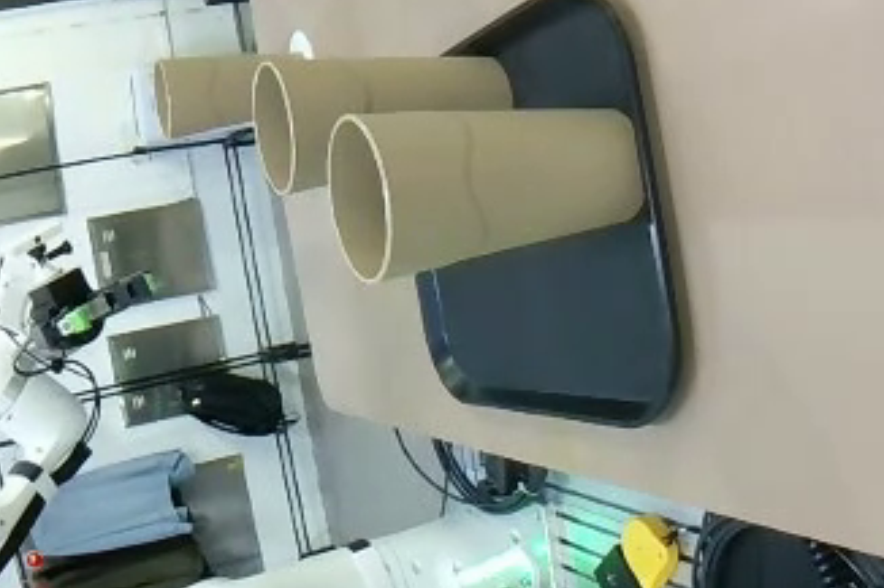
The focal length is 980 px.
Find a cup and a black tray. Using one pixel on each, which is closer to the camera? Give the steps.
Cup: at (432, 193), depth ≈ 45.7 cm
Black tray: at (559, 329), depth ≈ 64.7 cm
Comparison: 45.7 < 64.7
Answer: cup
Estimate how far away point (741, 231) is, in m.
0.462
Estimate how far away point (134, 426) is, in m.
4.289
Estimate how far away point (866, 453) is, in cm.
41.6
